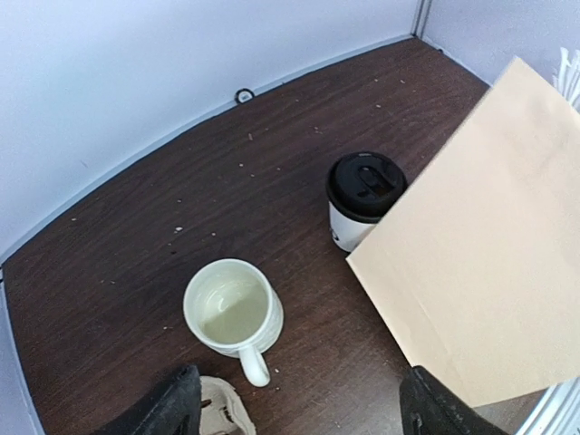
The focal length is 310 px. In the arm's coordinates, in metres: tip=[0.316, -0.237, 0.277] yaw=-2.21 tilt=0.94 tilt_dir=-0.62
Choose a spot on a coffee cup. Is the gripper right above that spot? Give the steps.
Coffee cup: at (365, 181)
Going straight down, the gripper lands at: (305, 383)
Error right in the image ≈ 0.063 m
Error up in the image ≈ 0.190 m
Image right, in the arm's axes = (cos(yaw), sin(yaw)) = (cos(-2.21), sin(-2.21)) = (-0.597, -0.803)
Image up, in the arm's axes = (-sin(yaw), cos(yaw)) = (0.803, -0.597)
Move = error right × image right + error up × image up = 0.063 × (-0.597, -0.803) + 0.190 × (0.803, -0.597) = (0.115, -0.164) m
New position = tip + move = (0.316, -0.237) + (0.115, -0.164) = (0.431, -0.401) m
Length of the move = √(0.115² + (-0.164)²) = 0.200 m
Lined up (within 0.02 m)? 0.200 ≥ 0.02, so no
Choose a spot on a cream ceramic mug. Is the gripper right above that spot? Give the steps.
Cream ceramic mug: at (232, 307)
Going straight down, the gripper lands at: (305, 383)
Error right in the image ≈ -0.089 m
Error up in the image ≈ 0.090 m
Image right, in the arm's axes = (cos(yaw), sin(yaw)) = (cos(-2.21), sin(-2.21)) = (-0.597, -0.803)
Image up, in the arm's axes = (-sin(yaw), cos(yaw)) = (0.803, -0.597)
Move = error right × image right + error up × image up = -0.089 × (-0.597, -0.803) + 0.090 × (0.803, -0.597) = (0.125, 0.018) m
New position = tip + move = (0.316, -0.237) + (0.125, 0.018) = (0.441, -0.219) m
Length of the move = √(0.125² + 0.018²) = 0.126 m
Lined up (within 0.02 m)? 0.126 ≥ 0.02, so no
